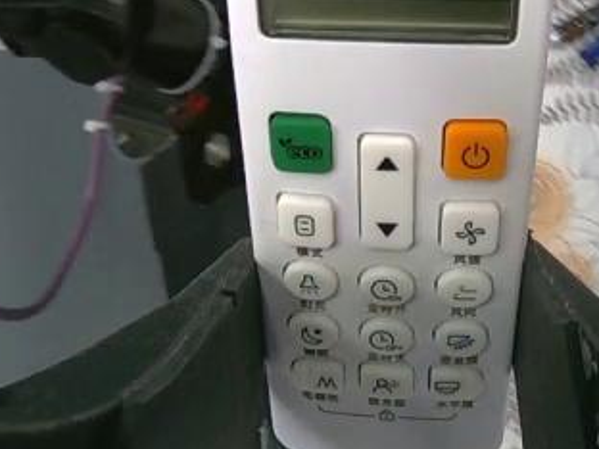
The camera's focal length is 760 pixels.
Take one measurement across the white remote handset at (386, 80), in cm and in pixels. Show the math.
Actual span: about 4.5 cm
Edges: (237, 80), (542, 80)
Span in the image = 542 - 237 = 305 px
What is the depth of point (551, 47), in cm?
35.1
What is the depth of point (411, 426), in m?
0.14
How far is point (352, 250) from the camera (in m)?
0.12
